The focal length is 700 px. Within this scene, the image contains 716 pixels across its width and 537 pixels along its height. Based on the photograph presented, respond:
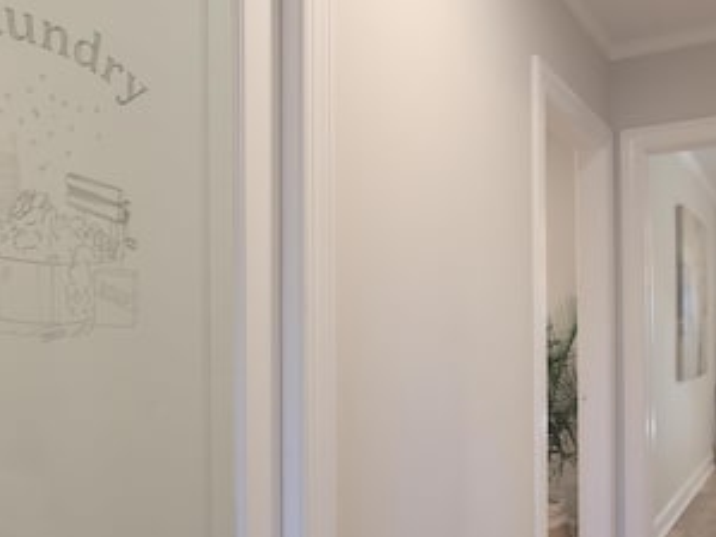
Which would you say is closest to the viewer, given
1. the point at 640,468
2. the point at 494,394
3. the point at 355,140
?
the point at 355,140

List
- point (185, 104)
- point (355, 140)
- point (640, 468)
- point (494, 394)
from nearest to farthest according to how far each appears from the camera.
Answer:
1. point (185, 104)
2. point (355, 140)
3. point (494, 394)
4. point (640, 468)

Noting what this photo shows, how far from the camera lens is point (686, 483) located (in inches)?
188

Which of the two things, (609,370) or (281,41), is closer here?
(281,41)

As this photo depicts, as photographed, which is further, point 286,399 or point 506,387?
point 506,387

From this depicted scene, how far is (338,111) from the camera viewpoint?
142cm

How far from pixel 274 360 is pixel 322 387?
10 cm

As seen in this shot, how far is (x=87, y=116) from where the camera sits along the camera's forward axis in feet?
3.37

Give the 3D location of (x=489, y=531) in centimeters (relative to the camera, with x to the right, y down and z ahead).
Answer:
(39, 76, 194)

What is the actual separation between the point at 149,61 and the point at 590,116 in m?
2.20

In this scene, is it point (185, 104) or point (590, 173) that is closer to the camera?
point (185, 104)

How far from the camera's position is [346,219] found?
1.41m

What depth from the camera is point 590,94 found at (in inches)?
116

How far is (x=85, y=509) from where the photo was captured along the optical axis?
0.97 m

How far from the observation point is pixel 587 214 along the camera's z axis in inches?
122

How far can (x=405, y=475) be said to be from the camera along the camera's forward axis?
156 cm

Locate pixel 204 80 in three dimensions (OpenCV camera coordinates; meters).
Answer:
(-0.24, -0.30, 1.21)

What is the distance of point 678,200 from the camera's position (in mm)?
4756

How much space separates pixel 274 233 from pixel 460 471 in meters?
0.89

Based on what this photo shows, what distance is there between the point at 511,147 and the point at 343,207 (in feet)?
3.14

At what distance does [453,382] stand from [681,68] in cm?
207

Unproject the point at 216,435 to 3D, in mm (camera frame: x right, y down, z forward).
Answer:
(-231, 281, 1170)

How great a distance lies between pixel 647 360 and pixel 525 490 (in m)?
1.29
